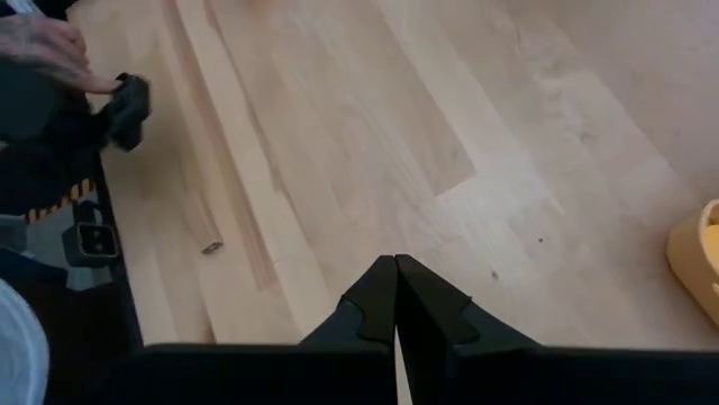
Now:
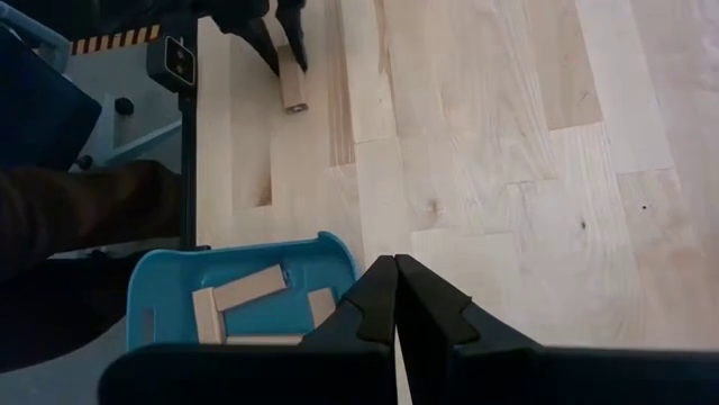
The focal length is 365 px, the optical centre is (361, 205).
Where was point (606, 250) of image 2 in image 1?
[521, 291]
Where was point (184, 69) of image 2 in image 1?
[105, 244]
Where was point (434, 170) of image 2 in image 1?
[349, 265]
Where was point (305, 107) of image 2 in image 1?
[219, 244]
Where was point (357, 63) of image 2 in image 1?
[254, 187]
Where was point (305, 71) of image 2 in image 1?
[208, 212]
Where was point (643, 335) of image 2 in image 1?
hidden
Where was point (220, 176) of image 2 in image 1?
[164, 331]
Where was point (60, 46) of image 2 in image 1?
[15, 226]
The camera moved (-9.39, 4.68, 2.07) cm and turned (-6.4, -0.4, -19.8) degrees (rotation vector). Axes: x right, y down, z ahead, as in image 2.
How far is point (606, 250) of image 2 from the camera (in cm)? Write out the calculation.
In image 1: (521, 291)
Lens distortion: small
With the camera's turn undone = (521, 291) rotated by (6.4, 0.4, 19.8) degrees = (489, 298)
Disparity in x = 489 - 606 = -117 px
Pixels from centre = 489 - 361 = 128 px
Depth = (focal length * move right - pixels from centre * move ahead) / disparity = (365 * (-9.39) - 128 * 2.07) / (-117) = (-3427.35 - 264.96) / (-117) = -3692.31 / (-117) = 31.6 cm
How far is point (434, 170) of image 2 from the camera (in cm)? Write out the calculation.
In image 1: (349, 265)
Lens distortion: small
With the camera's turn undone = (349, 265) rotated by (6.4, 0.4, 19.8) degrees = (339, 217)
Disparity in x = 339 - 434 = -95 px
Pixels from centre = 339 - 361 = -22 px
Depth = (focal length * move right - pixels from centre * move ahead) / disparity = (365 * (-9.39) - (-22) * 2.07) / (-95) = (-3427.35 - (-45.54)) / (-95) = -3381.81 / (-95) = 35.6 cm
